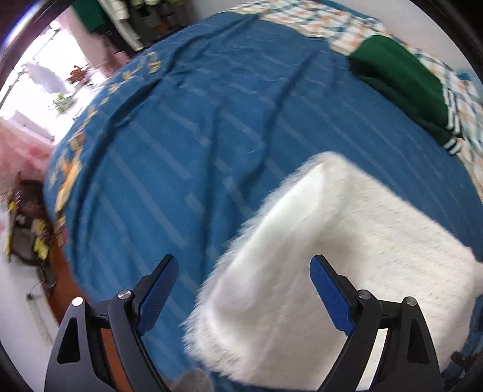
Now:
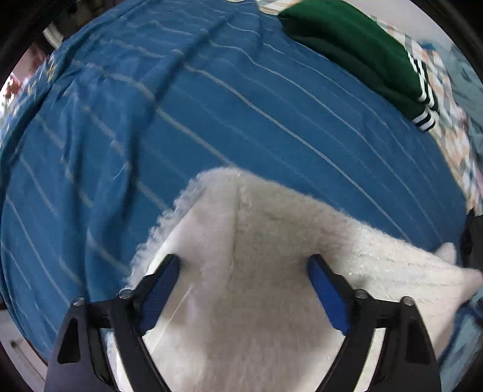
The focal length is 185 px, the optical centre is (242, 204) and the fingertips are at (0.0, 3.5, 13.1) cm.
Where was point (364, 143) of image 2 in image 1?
[404, 160]
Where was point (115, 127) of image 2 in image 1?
[245, 120]
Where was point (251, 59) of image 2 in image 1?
[332, 93]
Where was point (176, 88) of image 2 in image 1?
[288, 105]
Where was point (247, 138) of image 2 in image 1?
[332, 146]
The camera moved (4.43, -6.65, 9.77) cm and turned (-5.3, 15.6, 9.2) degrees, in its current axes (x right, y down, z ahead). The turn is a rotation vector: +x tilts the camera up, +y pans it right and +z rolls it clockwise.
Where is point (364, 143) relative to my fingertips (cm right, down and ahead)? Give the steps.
Match in image 1: (404, 160)
Lens distortion: too large to triangulate
Depth by eye ≈ 17.4 cm
Right of the camera ≈ 14.4 cm
Down from the camera ≈ -7.2 cm
Offset = (right, down, depth) − fingertips = (14.4, -7.2, 17.4) − (0.0, 3.5, 13.1) = (14.4, -10.7, 4.3) cm
Would closing now pinch that exact spot? no
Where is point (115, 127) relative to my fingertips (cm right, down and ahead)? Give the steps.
Match in image 1: (245, 120)
Lens distortion: too large to triangulate
Depth by eye ≈ 14.4 cm
Right of the camera ≈ -13.0 cm
Down from the camera ≈ -7.9 cm
Offset = (right, down, depth) − fingertips = (-13.0, -7.9, 14.4) − (0.0, 3.5, 13.1) = (-13.0, -11.4, 1.3) cm
Would closing now pinch that exact spot? no
